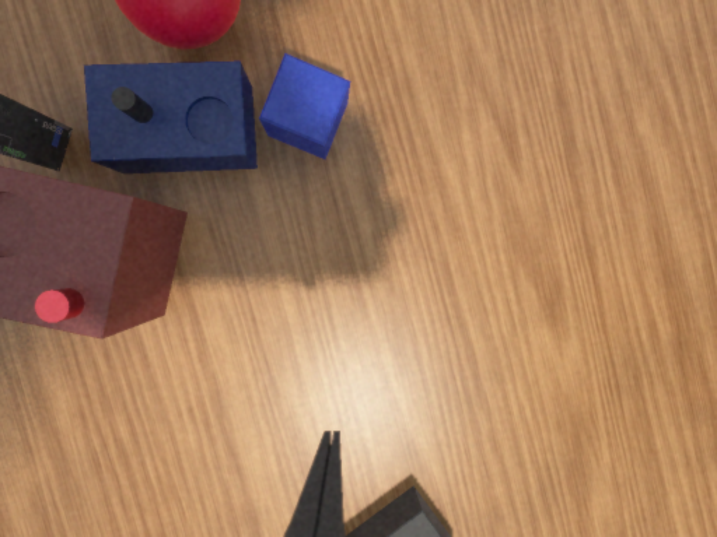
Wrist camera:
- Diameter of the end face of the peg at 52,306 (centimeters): 1.2 centimetres
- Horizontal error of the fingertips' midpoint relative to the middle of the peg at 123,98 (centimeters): 15.8 centimetres
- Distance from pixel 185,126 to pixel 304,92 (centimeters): 6.0 centimetres
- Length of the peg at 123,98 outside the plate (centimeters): 2.0 centimetres
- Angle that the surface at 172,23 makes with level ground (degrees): 65 deg
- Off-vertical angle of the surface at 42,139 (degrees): 0 deg
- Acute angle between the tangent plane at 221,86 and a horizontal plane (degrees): 0 deg
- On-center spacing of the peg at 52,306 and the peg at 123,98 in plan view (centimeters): 8.9 centimetres
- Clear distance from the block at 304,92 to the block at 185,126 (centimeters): 0.7 centimetres
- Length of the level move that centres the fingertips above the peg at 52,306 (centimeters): 11.4 centimetres
